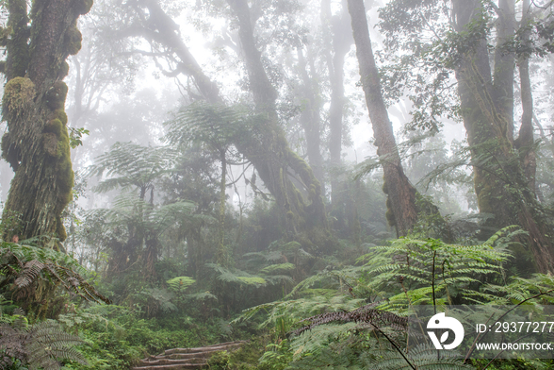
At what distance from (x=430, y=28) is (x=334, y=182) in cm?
794

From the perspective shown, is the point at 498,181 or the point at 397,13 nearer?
the point at 498,181

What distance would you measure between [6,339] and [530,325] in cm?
370

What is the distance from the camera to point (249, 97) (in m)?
16.5

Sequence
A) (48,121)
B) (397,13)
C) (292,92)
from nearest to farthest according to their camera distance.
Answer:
(48,121)
(397,13)
(292,92)

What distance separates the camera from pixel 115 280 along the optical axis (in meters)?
6.96

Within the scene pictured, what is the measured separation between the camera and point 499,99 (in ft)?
29.0

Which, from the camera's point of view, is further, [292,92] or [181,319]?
[292,92]

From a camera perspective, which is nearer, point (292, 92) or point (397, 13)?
point (397, 13)

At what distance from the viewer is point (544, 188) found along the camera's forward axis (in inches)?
523

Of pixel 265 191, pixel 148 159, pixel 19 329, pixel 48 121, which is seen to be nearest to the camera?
pixel 19 329

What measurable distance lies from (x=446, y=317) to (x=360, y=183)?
12.7 m

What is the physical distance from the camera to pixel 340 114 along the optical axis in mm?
19570

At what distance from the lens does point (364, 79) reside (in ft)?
28.8

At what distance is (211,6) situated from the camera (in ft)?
55.8

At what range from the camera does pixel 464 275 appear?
12.1 ft

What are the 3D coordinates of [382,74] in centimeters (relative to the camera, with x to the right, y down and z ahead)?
(310, -326, 931)

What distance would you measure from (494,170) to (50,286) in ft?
26.5

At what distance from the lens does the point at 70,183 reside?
17.5ft

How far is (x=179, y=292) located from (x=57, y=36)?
5.85 metres

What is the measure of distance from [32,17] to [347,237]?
12216 mm

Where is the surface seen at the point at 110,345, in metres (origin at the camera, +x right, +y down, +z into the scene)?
(-2.32, 2.24, 4.03)

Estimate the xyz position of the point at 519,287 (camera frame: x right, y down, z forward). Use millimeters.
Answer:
(1787, 760, 2345)
